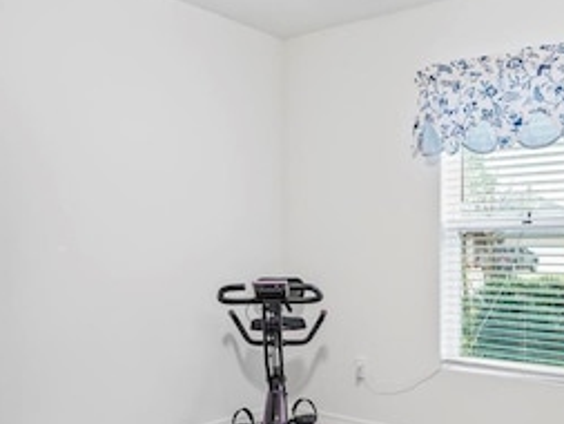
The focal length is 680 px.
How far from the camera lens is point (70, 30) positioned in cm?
331

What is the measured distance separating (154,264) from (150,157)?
0.56 metres

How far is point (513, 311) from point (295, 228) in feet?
4.88

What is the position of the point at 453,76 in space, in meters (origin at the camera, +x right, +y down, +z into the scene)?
(0.89, -0.69, 3.45)

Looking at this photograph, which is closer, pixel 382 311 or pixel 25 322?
pixel 25 322

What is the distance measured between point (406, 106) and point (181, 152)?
4.13ft

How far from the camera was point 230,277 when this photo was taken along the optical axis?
13.1 ft

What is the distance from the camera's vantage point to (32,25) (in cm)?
318

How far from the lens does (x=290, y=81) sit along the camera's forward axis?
170 inches

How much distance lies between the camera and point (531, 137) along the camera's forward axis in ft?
10.3

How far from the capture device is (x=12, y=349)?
9.92 feet

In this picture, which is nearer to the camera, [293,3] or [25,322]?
[25,322]

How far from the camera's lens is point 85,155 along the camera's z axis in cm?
334

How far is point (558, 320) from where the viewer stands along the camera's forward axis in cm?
314

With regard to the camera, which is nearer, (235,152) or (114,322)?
(114,322)

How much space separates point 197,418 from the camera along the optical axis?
3.74 metres

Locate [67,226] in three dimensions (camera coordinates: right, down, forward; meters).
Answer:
(-0.98, 0.07, 3.26)

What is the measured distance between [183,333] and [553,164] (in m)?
2.12

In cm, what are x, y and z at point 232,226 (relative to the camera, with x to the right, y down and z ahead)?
(-28, 9, 401)

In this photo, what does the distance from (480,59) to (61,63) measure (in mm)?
2019

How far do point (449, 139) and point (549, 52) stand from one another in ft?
2.10
